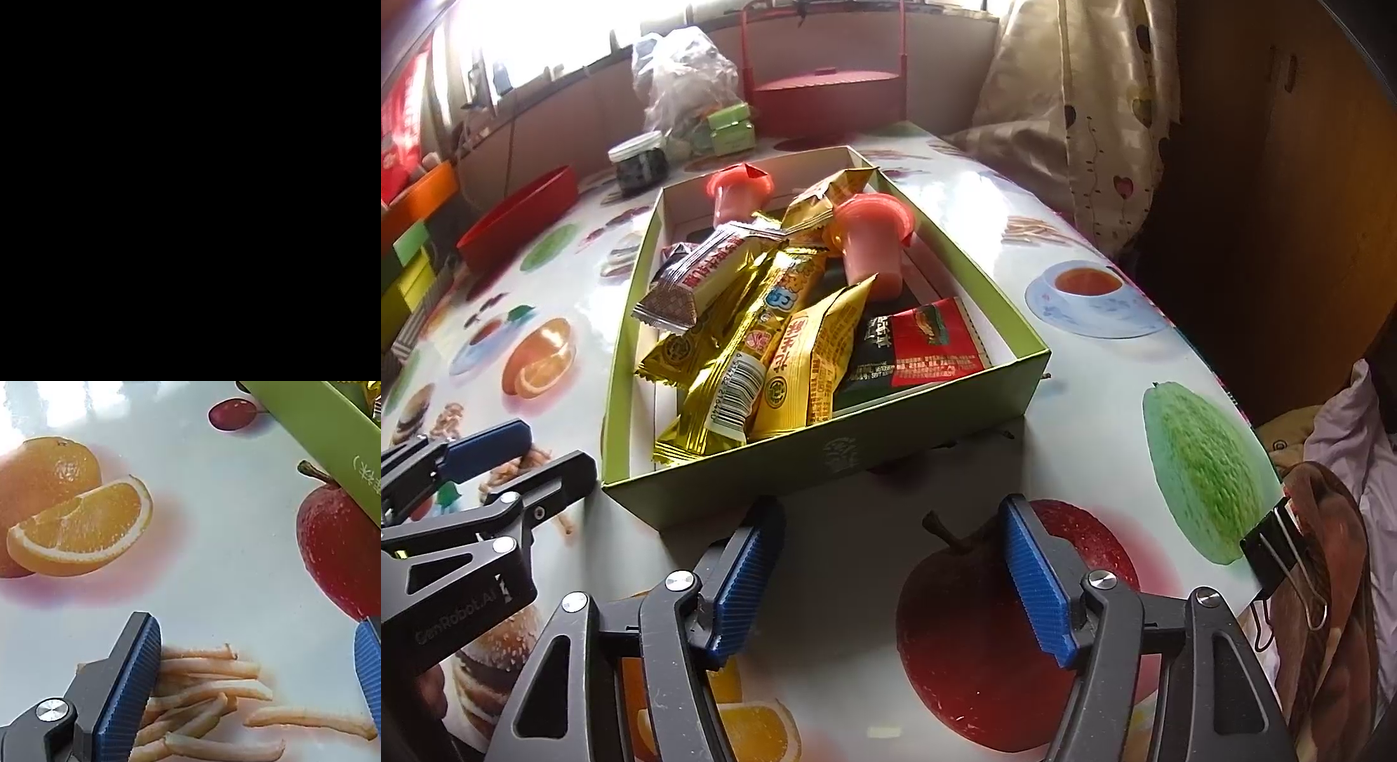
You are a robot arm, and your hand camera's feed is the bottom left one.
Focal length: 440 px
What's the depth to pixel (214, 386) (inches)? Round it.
7 in.
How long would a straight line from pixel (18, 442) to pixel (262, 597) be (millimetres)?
126 mm.
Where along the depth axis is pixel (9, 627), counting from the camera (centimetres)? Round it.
14 cm.
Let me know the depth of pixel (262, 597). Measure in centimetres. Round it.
13 cm.
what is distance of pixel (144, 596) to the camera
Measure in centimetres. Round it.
14 cm.
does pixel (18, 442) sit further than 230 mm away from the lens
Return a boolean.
False
